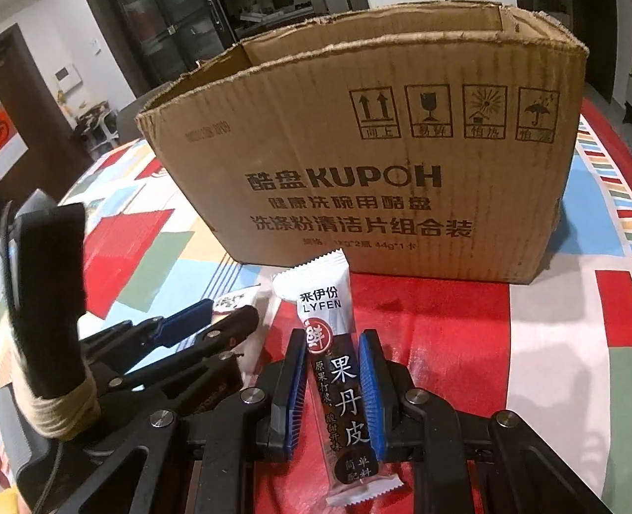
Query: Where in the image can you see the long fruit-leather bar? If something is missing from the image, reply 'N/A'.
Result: (337, 380)
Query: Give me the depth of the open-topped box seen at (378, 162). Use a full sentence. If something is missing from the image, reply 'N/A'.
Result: The estimated depth of the open-topped box seen at (378, 162) from the camera is 129 mm.
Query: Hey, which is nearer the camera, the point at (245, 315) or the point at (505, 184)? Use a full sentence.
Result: When the point at (245, 315) and the point at (505, 184) are compared by distance to the camera, the closer is the point at (505, 184).
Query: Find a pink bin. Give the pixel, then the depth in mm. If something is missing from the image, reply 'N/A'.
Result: N/A
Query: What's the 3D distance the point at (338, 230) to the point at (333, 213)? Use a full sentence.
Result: The Euclidean distance from the point at (338, 230) to the point at (333, 213) measures 14 mm.
